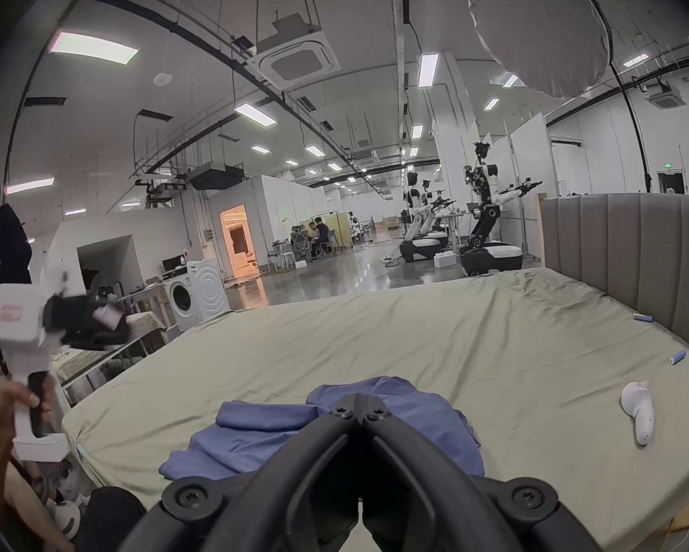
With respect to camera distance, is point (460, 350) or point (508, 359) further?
point (460, 350)

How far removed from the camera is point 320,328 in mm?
858

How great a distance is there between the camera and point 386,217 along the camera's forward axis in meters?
7.80

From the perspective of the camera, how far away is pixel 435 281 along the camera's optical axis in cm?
277.8

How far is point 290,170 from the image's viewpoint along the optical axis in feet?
26.99

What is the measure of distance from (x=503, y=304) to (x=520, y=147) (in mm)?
2972

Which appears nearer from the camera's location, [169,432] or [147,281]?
[169,432]

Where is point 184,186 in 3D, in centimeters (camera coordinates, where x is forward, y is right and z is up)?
(648.6, -512.4, 293.0)

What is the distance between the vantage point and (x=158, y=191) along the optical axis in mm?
5814

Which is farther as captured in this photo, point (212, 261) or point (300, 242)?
point (300, 242)

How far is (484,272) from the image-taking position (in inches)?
90.89

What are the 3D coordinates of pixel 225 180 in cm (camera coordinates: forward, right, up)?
(674.8, -369.1, 300.1)

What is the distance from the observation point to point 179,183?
246.58 inches

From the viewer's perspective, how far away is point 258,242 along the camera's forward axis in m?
7.57

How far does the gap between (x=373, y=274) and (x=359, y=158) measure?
585.8cm

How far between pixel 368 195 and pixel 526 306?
774.5cm

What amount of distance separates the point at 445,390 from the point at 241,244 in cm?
836.2

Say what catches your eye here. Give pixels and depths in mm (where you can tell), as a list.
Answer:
- washing machine (192, 297): 2654 mm
- shirt (260, 435): 369 mm
- grey padded headboard (644, 270)
